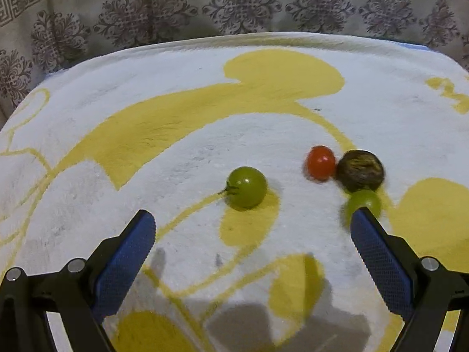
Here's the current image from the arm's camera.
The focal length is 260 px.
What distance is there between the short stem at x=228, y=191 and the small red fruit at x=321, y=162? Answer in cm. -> 7.5
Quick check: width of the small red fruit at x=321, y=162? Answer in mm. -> 25
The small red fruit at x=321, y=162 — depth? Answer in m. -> 0.195
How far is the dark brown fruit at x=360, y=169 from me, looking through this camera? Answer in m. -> 0.187
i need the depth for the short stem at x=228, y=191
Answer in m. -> 0.178
